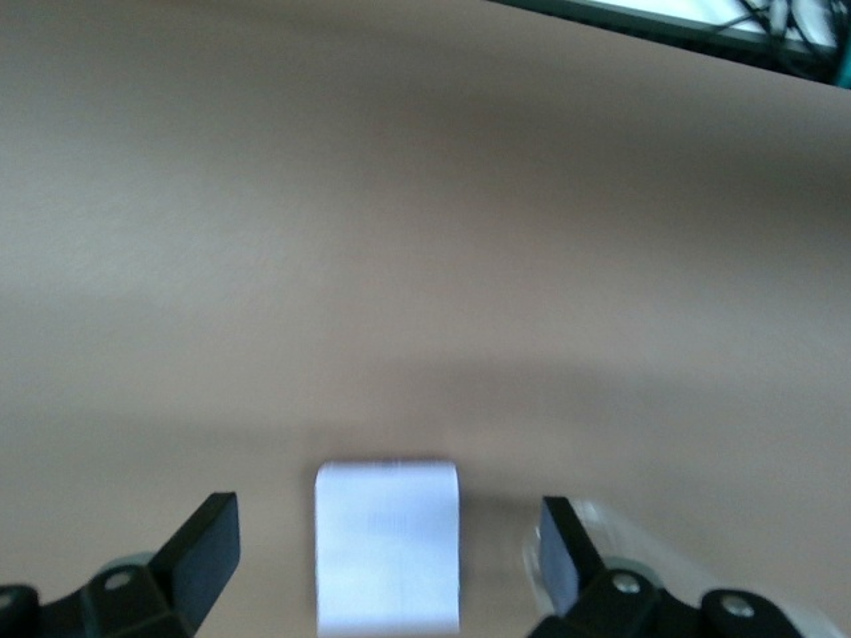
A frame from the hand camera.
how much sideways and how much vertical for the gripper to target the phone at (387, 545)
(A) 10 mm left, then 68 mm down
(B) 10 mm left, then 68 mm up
A
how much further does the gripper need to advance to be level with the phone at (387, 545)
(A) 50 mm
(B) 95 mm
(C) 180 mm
B
